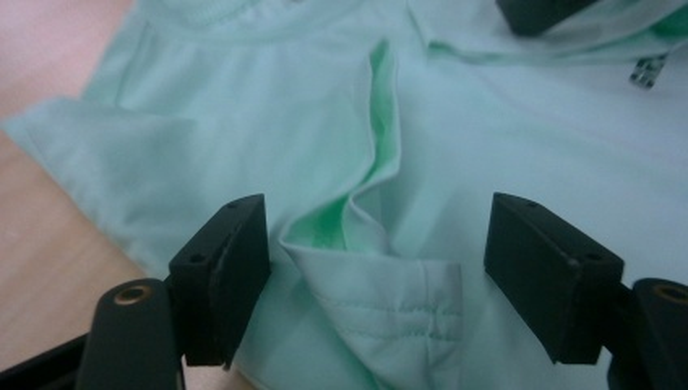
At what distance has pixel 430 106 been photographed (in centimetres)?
14.2

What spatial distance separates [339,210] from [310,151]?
0.131ft

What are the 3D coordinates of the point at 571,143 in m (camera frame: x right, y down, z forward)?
(0.087, -0.020, 0.133)

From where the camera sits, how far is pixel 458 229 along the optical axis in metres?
0.115

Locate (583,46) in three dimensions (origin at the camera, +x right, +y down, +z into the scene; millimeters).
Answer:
(106, -66, 154)

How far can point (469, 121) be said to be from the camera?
0.456 ft

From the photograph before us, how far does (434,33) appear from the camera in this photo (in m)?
0.159

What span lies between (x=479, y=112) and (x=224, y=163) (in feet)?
0.326

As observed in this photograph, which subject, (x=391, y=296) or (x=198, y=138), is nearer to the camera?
(x=391, y=296)

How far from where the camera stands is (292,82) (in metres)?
0.147

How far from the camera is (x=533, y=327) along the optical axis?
7.6 cm

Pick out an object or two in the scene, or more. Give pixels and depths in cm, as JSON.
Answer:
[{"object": "rumpled sleeve hem", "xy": [390, 306], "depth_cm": 7.5}]

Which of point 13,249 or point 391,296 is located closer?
point 391,296

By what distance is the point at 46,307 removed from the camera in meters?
0.101

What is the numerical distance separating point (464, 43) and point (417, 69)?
2.6 cm

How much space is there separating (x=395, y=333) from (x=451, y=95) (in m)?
0.106

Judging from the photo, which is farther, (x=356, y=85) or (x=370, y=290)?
(x=356, y=85)

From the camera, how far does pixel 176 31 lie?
0.160m
